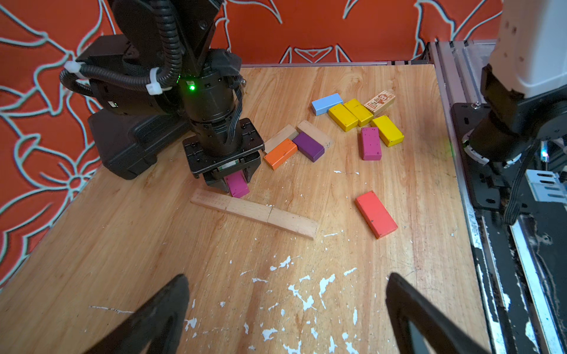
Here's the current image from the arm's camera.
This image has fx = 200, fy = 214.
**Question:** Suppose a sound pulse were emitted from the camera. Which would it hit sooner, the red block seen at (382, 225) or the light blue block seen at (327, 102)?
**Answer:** the red block

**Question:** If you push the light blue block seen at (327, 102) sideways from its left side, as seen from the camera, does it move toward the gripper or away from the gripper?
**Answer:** away from the gripper

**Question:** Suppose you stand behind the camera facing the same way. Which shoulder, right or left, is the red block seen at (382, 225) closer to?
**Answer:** right

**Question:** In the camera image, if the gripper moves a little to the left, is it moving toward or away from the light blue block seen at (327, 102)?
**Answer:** away from

